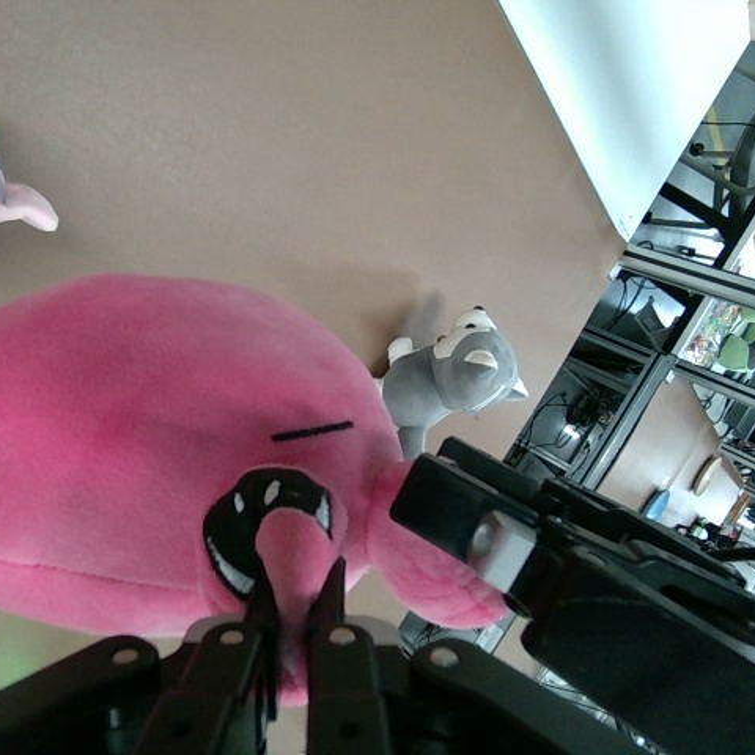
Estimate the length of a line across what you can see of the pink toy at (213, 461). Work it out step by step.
Physical size ≈ 12.8 cm
Edges: (157, 635), (267, 295)
Apparent size = √((267 - 157)² + (635 - 295)²) = 357 px
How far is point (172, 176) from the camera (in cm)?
52.8
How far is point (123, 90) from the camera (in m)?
0.474
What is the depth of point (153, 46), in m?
0.474
